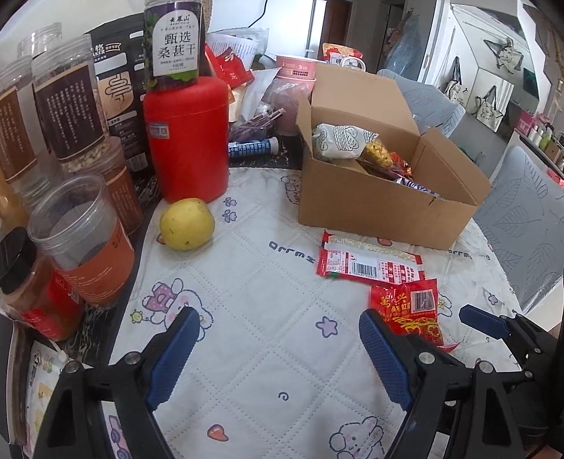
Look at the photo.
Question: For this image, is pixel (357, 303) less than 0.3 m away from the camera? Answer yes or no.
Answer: yes

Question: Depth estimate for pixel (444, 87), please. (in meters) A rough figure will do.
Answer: 1.34 m

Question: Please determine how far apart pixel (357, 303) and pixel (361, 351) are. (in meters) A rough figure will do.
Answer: 0.05 m

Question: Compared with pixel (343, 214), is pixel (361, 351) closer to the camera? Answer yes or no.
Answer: yes

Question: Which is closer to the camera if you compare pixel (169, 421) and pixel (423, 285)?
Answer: pixel (169, 421)

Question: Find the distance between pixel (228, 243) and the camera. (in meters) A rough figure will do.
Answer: 0.25 m

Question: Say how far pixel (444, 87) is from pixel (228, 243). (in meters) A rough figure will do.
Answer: 2.19 m

